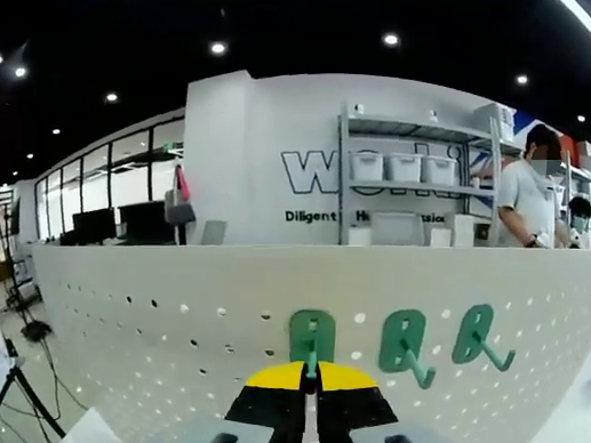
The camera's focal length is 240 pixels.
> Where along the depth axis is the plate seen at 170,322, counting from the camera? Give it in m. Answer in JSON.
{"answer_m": 0.132}
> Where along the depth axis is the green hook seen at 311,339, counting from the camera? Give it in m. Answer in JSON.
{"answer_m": 0.120}
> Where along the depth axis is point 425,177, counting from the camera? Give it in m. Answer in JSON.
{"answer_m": 1.842}
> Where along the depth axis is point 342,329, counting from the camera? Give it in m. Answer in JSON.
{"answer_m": 0.118}
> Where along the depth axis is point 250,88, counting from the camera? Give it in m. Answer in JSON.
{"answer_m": 2.389}
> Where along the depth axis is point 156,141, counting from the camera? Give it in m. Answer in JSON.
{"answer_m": 3.148}
